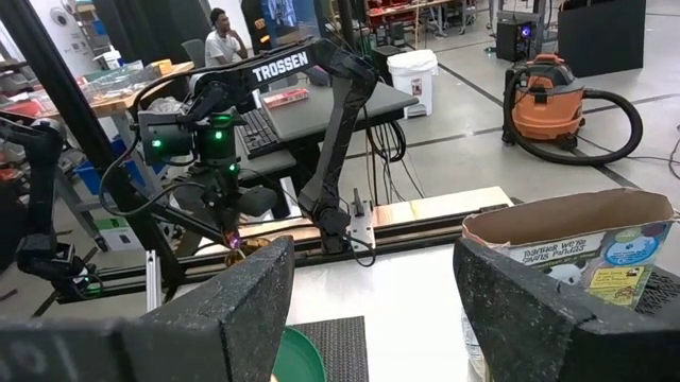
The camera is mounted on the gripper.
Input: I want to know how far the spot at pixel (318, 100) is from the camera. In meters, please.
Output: around 1.42 meters
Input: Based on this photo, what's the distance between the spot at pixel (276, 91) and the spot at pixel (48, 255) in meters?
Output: around 1.16 meters
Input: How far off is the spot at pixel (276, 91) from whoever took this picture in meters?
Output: around 1.65 meters
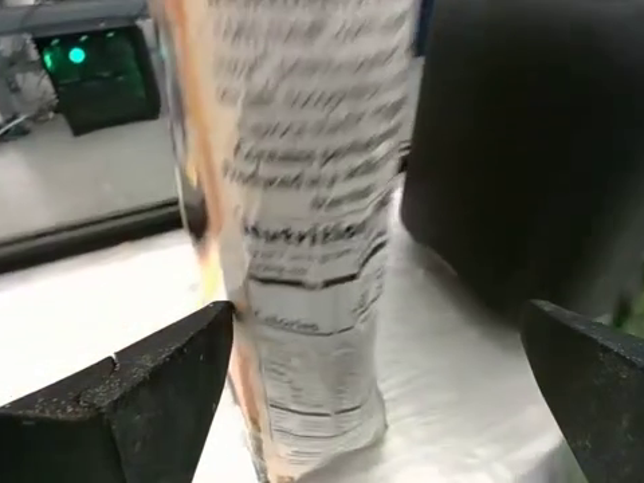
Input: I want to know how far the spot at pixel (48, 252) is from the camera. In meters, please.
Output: around 0.32 meters
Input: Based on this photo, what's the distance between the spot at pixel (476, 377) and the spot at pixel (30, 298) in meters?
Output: around 0.29 meters
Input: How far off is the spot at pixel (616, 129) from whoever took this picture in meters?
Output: around 0.16 meters
